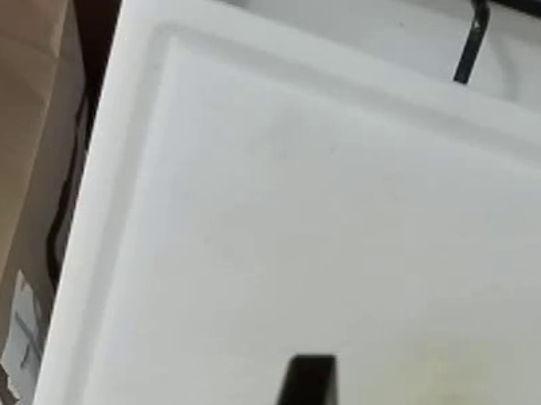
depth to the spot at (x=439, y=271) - 41 centimeters.
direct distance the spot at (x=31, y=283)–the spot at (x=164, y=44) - 29 centimeters.
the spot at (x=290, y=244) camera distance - 41 centimeters.
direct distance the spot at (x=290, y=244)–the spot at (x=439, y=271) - 6 centimeters.
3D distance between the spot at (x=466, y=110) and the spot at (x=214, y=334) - 14 centimeters.
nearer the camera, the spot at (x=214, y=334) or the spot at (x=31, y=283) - The spot at (x=214, y=334).
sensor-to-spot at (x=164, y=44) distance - 39 centimeters.
